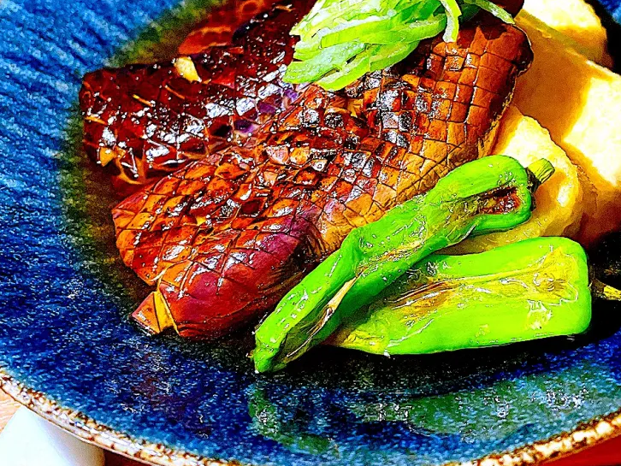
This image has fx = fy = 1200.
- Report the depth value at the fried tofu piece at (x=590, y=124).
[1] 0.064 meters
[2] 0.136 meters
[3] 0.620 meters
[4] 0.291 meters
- [4]
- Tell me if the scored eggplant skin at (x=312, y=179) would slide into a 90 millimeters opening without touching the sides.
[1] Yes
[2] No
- [1]
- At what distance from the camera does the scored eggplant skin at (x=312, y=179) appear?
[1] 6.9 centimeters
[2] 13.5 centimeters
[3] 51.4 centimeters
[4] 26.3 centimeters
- [4]
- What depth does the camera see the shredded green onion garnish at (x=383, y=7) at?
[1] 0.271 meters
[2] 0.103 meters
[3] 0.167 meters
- [1]
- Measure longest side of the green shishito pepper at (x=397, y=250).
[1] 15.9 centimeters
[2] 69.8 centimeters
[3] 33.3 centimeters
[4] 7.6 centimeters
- [4]
